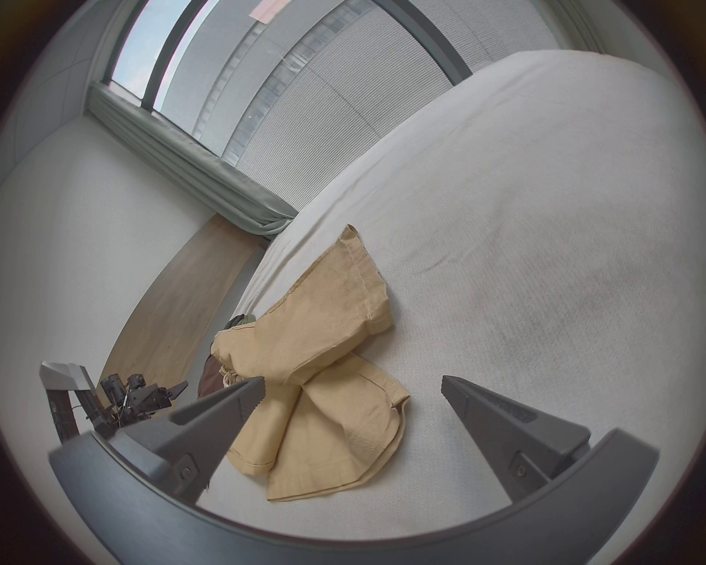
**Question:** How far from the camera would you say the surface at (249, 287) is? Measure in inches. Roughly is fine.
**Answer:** 37

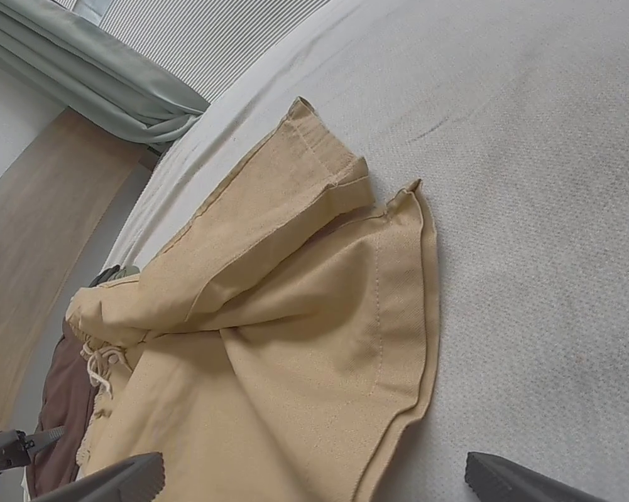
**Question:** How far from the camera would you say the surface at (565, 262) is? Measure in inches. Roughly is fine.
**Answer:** 4

